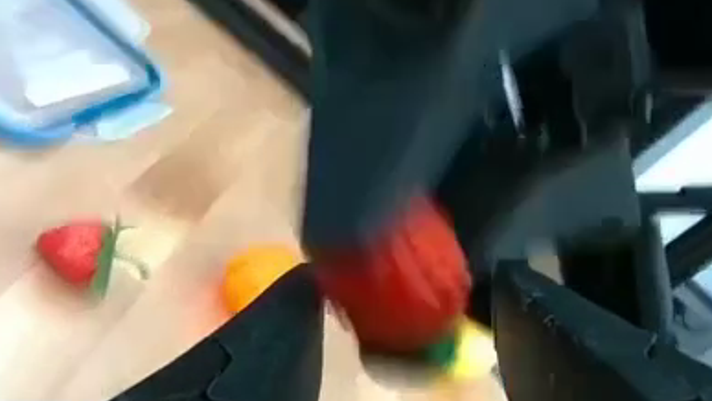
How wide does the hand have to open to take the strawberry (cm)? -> Probably around 4 cm.
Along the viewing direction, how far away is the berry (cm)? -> Roughly 9 cm.
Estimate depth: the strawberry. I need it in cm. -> Roughly 28 cm.
